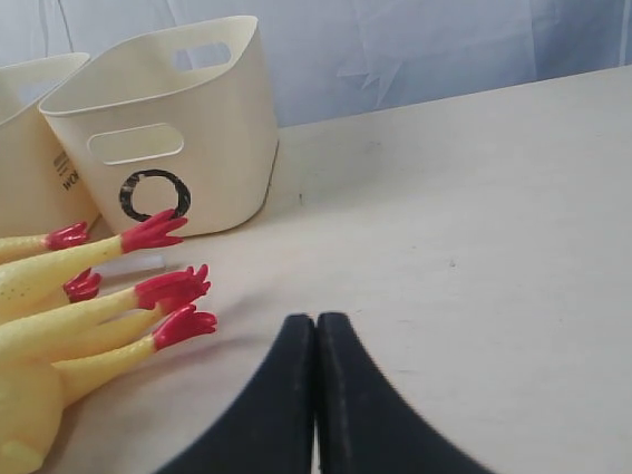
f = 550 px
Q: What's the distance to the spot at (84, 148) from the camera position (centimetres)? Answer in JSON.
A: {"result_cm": 46.4}
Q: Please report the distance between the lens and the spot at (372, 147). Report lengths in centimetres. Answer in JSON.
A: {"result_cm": 58.4}
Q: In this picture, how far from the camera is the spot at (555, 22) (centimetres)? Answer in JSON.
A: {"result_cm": 70.2}
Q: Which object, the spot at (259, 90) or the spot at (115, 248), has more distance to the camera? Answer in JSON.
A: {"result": "spot at (259, 90)"}
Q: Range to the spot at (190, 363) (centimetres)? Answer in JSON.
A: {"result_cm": 38.4}
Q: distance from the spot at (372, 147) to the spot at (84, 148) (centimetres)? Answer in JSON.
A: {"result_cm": 28.4}
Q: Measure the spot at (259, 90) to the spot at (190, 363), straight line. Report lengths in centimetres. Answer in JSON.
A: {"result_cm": 28.6}
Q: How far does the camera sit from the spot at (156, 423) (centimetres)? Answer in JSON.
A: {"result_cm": 34.8}
